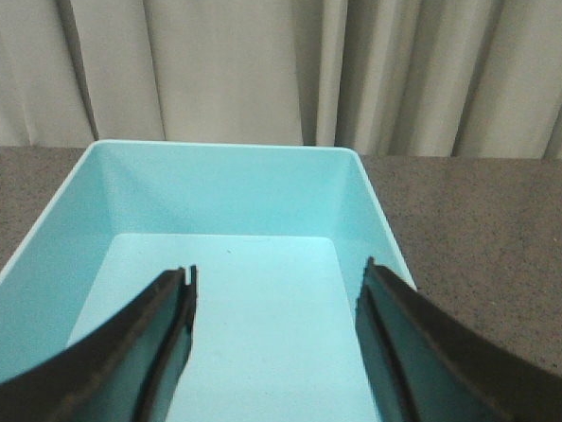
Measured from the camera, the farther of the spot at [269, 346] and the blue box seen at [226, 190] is the blue box seen at [226, 190].
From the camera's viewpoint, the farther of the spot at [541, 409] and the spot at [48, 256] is the spot at [48, 256].
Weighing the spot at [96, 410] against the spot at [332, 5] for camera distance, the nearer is the spot at [96, 410].
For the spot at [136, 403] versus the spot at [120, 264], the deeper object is the spot at [120, 264].
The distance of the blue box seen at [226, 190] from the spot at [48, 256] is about 17.4 cm.
